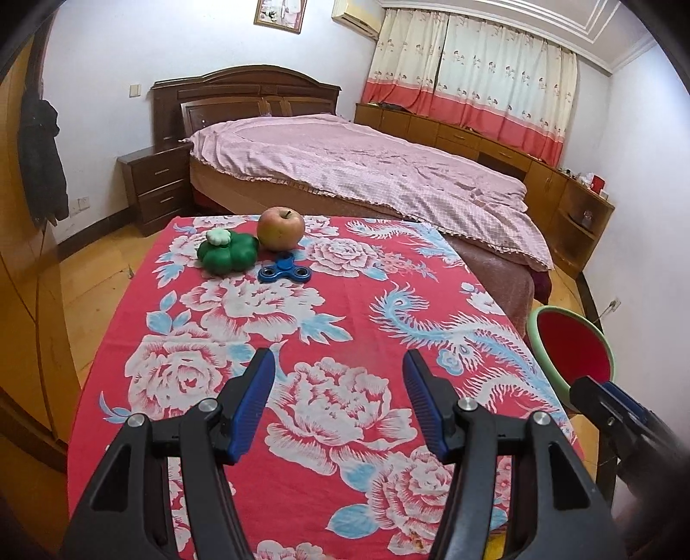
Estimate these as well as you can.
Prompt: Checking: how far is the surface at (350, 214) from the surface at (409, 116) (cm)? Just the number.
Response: 259.8

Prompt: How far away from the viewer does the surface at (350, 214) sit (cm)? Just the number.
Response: 90.7

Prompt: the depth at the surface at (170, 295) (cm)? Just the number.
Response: 29.7

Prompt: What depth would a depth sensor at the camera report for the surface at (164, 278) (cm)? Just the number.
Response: 31.9

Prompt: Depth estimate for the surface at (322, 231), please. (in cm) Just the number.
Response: 46.8

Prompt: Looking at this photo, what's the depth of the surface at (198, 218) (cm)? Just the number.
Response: 45.2

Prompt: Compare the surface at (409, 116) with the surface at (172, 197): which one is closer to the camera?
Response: surface at (172, 197)

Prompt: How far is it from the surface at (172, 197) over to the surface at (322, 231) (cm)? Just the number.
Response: 142.2

